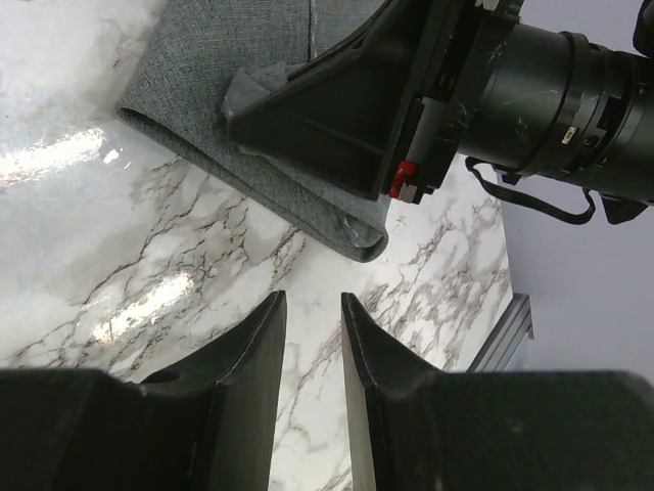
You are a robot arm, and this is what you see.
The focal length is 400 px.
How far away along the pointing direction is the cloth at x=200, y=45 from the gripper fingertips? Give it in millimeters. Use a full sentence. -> Depth-wise, along the approach, the cloth at x=200, y=45 lies in front of the fingers by 142mm.
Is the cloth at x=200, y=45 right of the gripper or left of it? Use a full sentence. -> The side of the gripper that the cloth at x=200, y=45 is on is the left.
